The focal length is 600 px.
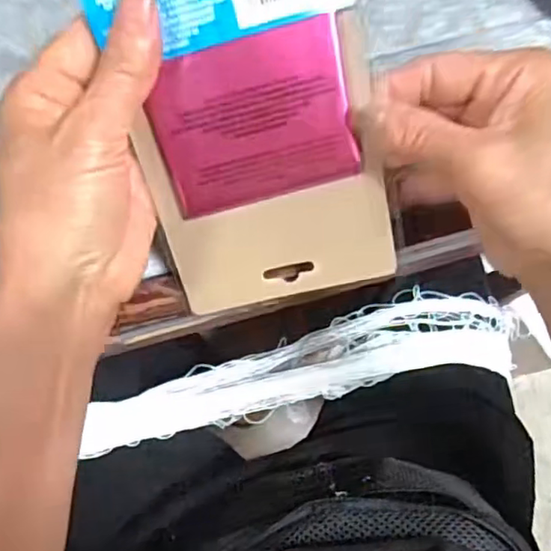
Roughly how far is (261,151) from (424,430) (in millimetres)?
311

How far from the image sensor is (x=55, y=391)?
0.889ft

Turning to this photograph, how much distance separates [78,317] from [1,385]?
43 millimetres

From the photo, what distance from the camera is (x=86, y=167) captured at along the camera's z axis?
0.856 ft

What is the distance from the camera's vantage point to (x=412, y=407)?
0.510m

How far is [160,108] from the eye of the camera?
0.297 meters

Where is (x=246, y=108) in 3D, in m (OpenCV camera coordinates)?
(-0.012, -0.071, 0.297)

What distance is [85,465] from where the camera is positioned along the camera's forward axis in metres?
0.491

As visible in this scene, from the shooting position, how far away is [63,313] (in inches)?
10.38

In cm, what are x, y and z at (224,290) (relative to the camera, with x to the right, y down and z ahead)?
(-2.8, 1.2, 33.8)

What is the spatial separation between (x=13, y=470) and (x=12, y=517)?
0.076ft

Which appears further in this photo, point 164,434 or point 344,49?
point 164,434

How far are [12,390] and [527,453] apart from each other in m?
0.428

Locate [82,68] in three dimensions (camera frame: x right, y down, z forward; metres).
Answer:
(-0.082, -0.084, 0.289)

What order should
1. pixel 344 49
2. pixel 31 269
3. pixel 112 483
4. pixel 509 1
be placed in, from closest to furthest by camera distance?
pixel 31 269
pixel 344 49
pixel 509 1
pixel 112 483

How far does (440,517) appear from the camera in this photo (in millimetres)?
335

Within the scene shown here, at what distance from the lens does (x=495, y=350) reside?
53.3 centimetres

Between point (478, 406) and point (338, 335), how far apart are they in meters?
0.142

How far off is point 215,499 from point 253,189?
25.2 cm

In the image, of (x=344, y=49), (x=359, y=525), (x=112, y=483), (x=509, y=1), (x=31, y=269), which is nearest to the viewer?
(x=31, y=269)

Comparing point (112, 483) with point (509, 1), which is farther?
point (112, 483)

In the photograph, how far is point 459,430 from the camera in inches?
19.77

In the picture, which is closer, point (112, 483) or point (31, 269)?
point (31, 269)
